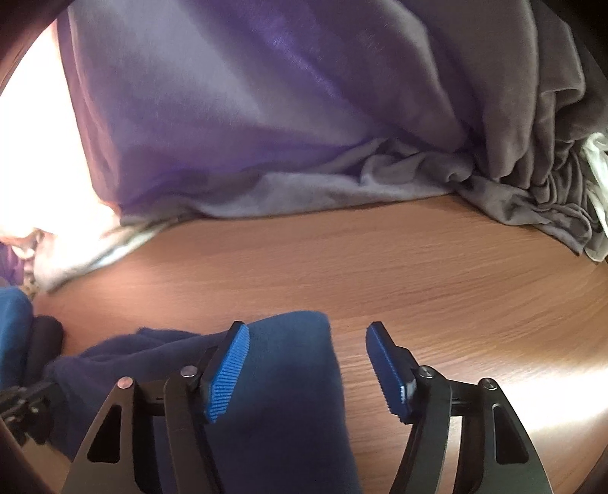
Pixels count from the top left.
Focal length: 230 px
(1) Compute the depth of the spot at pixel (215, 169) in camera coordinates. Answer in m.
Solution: about 0.248 metres
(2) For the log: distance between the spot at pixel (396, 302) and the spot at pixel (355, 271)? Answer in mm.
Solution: about 46 millimetres
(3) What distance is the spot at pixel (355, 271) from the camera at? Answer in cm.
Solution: about 20.0 centimetres
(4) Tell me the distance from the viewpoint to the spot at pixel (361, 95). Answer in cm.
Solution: about 20.3 centimetres
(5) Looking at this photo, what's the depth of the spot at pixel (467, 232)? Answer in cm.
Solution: about 20.9 centimetres
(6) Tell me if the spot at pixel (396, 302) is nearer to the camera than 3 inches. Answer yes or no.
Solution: no
